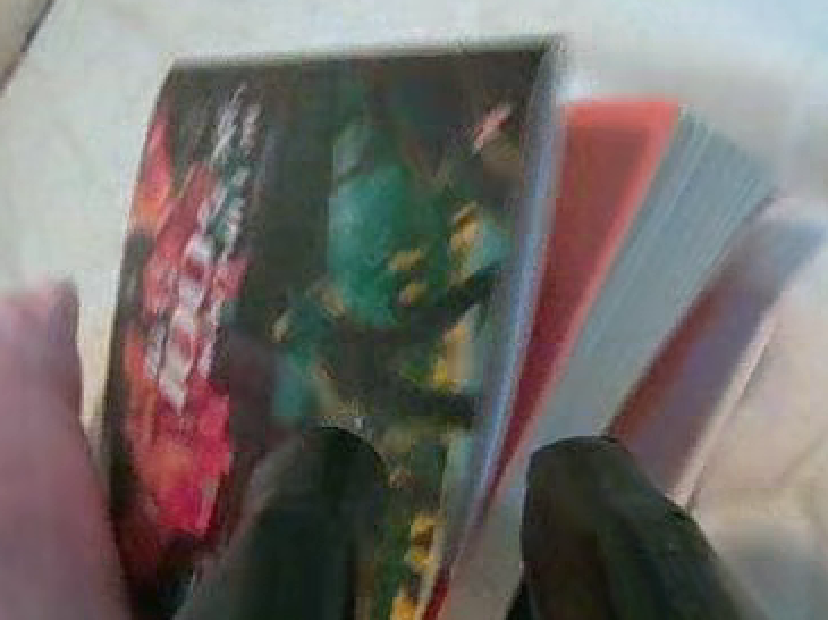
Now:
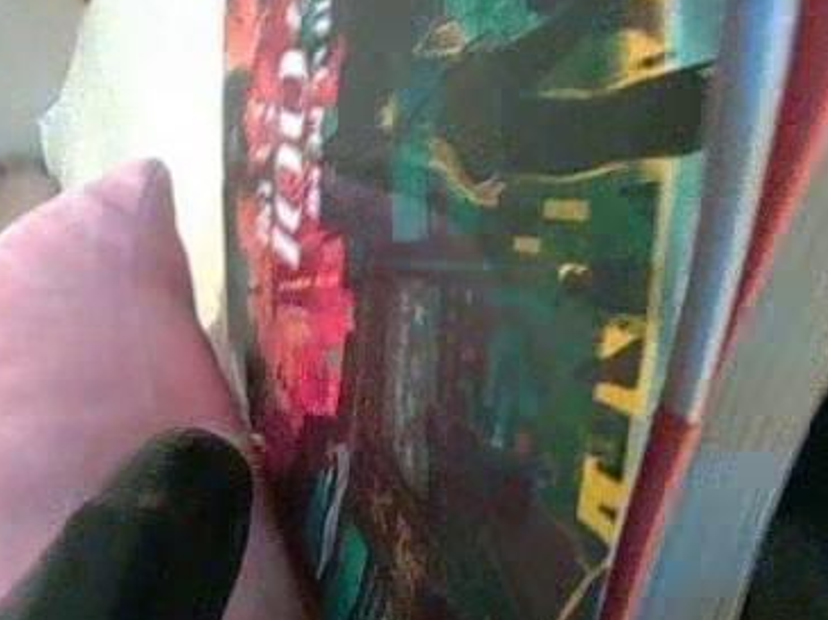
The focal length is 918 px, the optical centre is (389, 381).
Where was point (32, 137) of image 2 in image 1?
out of view
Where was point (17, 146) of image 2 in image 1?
out of view
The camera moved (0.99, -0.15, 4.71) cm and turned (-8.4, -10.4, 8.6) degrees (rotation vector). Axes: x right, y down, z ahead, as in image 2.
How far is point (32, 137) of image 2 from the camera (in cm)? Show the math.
In image 1: out of view, so can't triangulate
Estimated depth ≈ 100.1 cm
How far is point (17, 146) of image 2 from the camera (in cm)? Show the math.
In image 1: out of view, so can't triangulate
Estimated depth ≈ 100.0 cm
